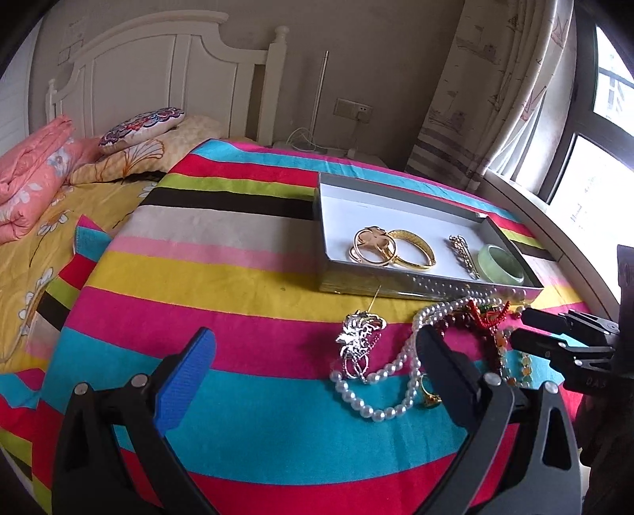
Q: Compare the depth of the point at x=416, y=412 and the point at x=327, y=195. Which is farther?
A: point at x=327, y=195
Q: What distance separates the point at x=289, y=401 from the camera? Answer in meters. Number only.
A: 0.121
Q: Give the 3D distance separating the point at x=327, y=195 and the point at x=289, y=401. Answer in meters. Number only.
A: 0.250
Q: How do the point at x=125, y=314 and the point at x=273, y=88 compare, which is closer to the camera?
A: point at x=125, y=314
Q: How far from the camera would you say the point at x=239, y=122 is? Answer in meters. Number only.
A: 0.937
Q: Distance of the point at x=211, y=112 from the lens? Answer in meters. Number only.
A: 0.879
